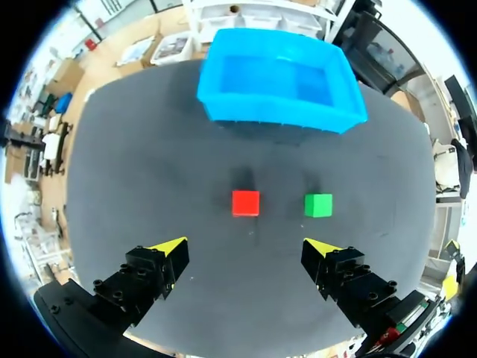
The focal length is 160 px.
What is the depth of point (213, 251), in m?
0.207
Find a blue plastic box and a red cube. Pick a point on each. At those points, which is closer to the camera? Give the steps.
Blue plastic box: at (272, 76), depth: about 23.1 cm
Red cube: at (246, 201), depth: about 18.6 cm
Comparison: 18.6 < 23.1
Closer to the camera: red cube
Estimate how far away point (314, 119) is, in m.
0.194
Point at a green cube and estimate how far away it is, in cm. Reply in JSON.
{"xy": [318, 204], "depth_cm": 18.9}
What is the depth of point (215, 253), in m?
0.207
